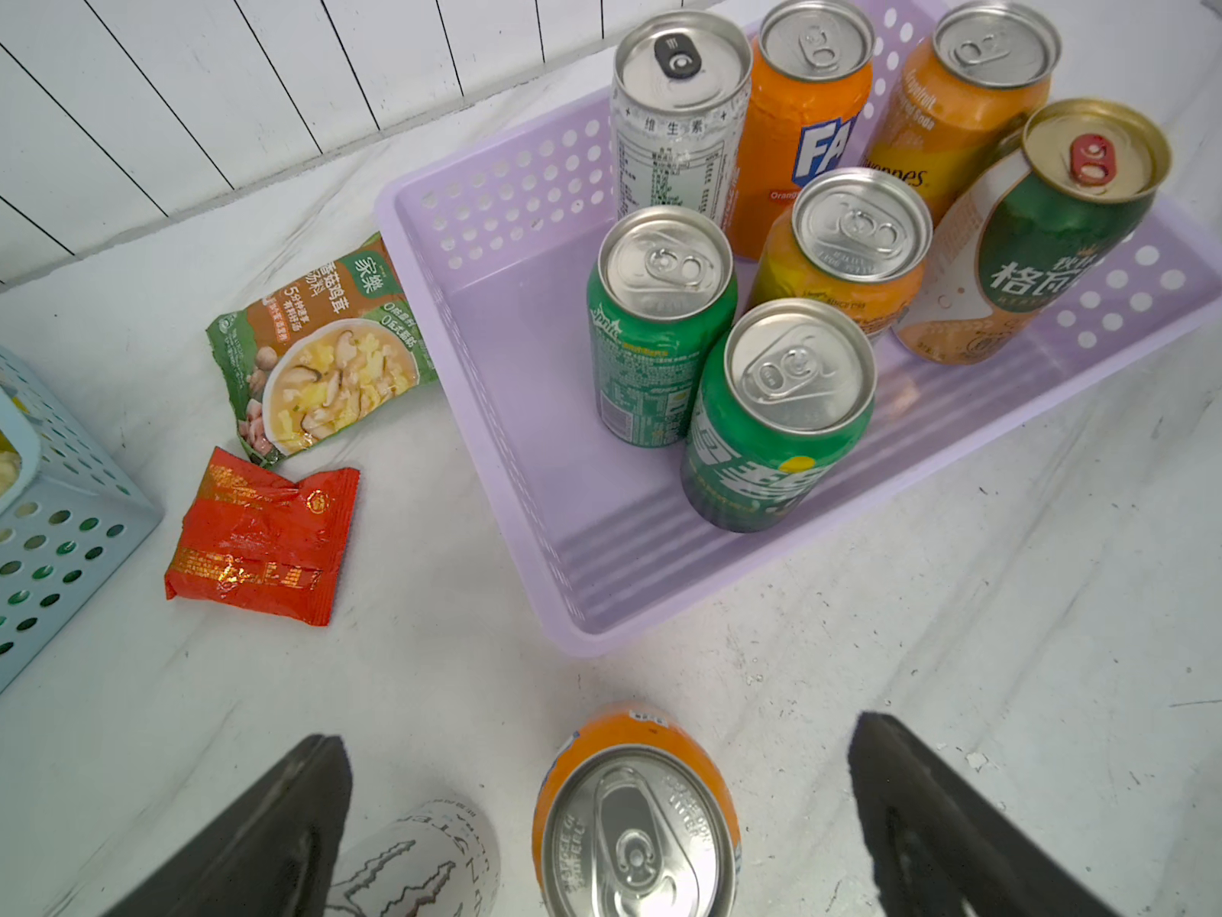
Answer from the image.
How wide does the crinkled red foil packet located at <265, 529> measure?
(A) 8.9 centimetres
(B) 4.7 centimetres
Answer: (A)
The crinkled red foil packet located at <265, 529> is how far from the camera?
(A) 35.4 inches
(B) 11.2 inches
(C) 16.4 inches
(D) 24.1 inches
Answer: (B)
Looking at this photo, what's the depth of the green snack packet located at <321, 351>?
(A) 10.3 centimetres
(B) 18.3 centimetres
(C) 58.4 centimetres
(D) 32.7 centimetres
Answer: (D)
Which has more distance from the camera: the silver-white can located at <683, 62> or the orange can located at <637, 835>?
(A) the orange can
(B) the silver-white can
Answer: (B)
